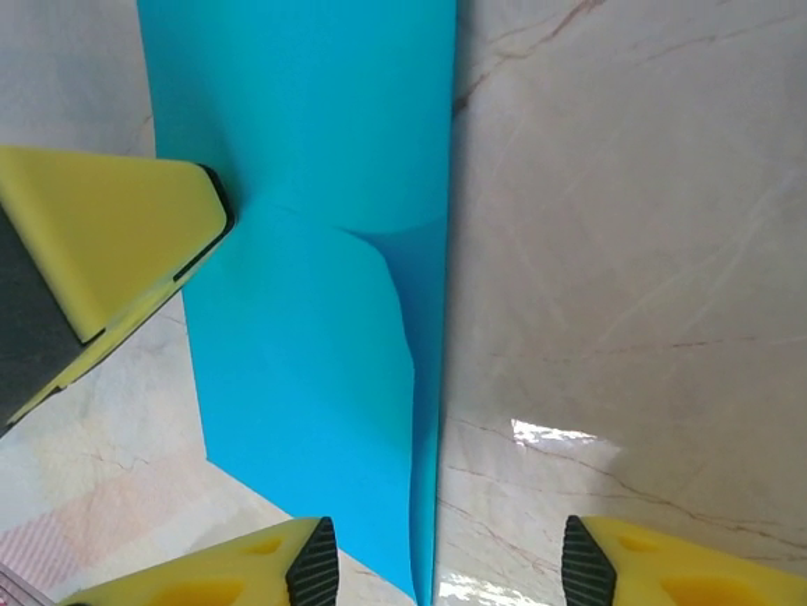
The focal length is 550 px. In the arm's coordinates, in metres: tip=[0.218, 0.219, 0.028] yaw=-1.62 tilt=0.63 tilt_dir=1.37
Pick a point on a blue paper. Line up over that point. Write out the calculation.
Blue paper: pixel (314, 104)
Going straight down, the gripper lands at: (508, 485)
Error right in the picture ~ -0.043 m
Error up in the picture ~ 0.071 m
Picture right, in the arm's axes = (cos(yaw), sin(yaw)) = (cos(-1.62), sin(-1.62)) = (-0.049, -0.999)
Picture up, in the arm's axes = (-sin(yaw), cos(yaw)) = (0.999, -0.049)
Move = error right * picture right + error up * picture up = -0.043 * (-0.049, -0.999) + 0.071 * (0.999, -0.049) = (0.073, 0.039) m
New position = tip + move = (0.218, 0.219) + (0.073, 0.039) = (0.291, 0.258) m
Length of the move = sqrt(0.073**2 + 0.039**2) = 0.083 m
Lined up already (within 0.02 m)? 0.083 >= 0.02, so no
